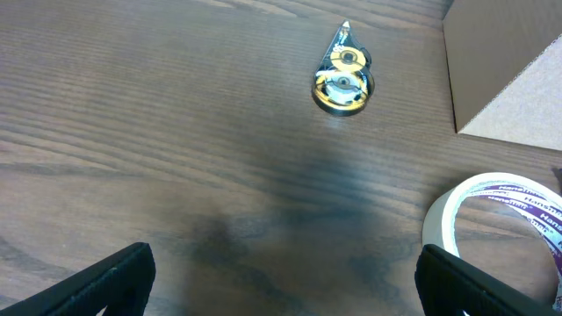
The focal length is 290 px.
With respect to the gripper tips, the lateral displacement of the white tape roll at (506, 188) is 13.9 cm to the right.
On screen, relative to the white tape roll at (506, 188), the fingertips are lower.
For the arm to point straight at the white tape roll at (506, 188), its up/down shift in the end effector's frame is 2.2 cm down.
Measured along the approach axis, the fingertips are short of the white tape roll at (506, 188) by 7.9 cm.
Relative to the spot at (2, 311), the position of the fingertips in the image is higher.
